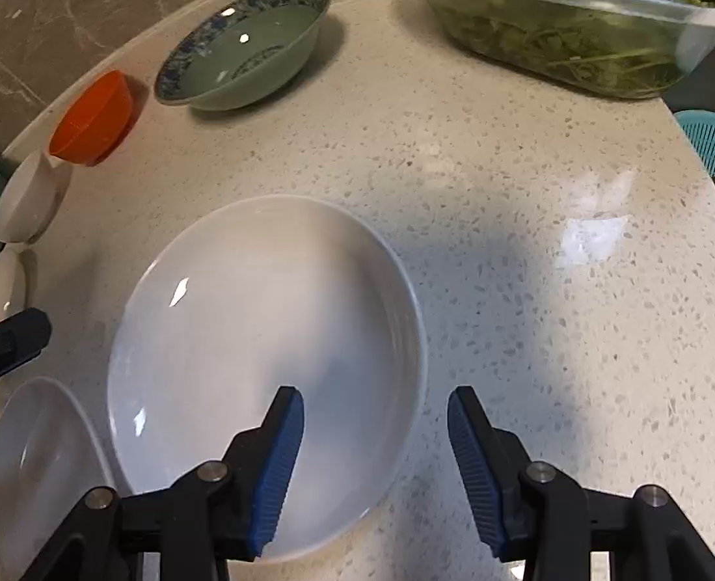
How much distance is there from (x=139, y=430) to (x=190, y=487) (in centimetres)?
15.3

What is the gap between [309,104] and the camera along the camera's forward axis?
0.858ft

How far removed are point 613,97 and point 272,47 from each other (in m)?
0.265

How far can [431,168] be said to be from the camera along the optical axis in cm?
20.8

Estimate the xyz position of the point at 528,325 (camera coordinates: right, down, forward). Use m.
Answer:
(0.074, 0.015, 0.163)

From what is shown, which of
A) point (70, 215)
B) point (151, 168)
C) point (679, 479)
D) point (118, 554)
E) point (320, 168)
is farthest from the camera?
point (70, 215)

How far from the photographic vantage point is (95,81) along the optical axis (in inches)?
13.33

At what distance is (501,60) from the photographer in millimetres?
226

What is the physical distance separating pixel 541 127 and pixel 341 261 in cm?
13.7

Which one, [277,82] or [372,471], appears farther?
[277,82]

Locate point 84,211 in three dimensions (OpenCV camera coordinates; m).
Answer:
(-0.268, -0.078, 0.321)

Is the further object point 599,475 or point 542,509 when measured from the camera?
point 599,475

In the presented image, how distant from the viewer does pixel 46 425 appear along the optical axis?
0.786 ft

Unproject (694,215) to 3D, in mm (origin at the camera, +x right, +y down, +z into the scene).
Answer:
(174, -40, 150)

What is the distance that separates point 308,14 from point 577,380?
31.2cm

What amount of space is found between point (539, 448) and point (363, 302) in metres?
0.103

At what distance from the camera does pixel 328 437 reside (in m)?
0.173

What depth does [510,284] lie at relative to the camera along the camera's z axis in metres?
0.172

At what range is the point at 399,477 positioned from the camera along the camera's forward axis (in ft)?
0.514

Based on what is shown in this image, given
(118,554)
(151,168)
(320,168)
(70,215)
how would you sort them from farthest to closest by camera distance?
(70,215) → (151,168) → (320,168) → (118,554)

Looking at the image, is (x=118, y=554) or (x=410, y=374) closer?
(x=118, y=554)

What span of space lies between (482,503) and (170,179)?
30.3 cm

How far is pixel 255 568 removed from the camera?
0.158m
